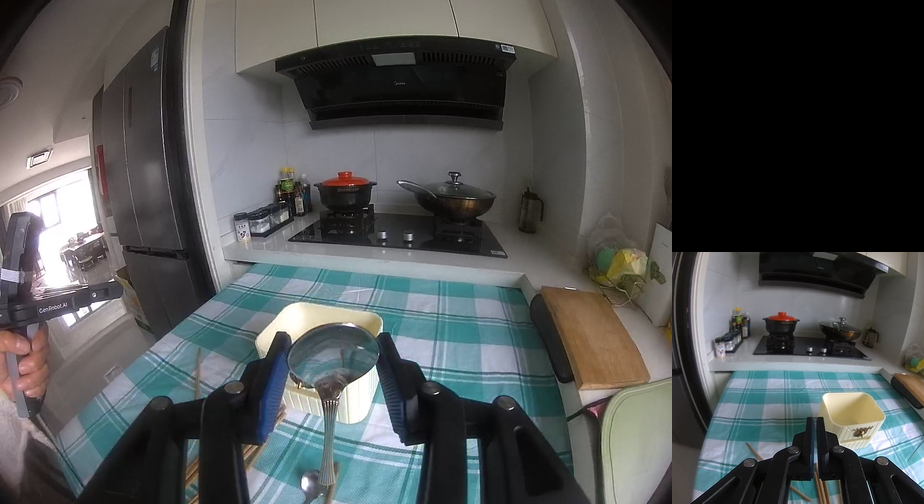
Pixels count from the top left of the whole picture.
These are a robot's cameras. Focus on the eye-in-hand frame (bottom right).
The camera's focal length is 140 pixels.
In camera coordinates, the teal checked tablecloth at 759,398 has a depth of 546 millimeters.
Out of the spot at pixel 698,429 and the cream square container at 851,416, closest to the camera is the cream square container at 851,416.
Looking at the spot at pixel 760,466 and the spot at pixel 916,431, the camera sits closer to the spot at pixel 760,466.
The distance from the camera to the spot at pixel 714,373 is 705 millimeters.
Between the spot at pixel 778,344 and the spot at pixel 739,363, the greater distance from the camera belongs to the spot at pixel 778,344.
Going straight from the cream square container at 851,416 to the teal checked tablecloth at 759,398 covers 352 millimeters.
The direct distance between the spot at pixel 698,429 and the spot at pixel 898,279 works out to 1937 millimeters.
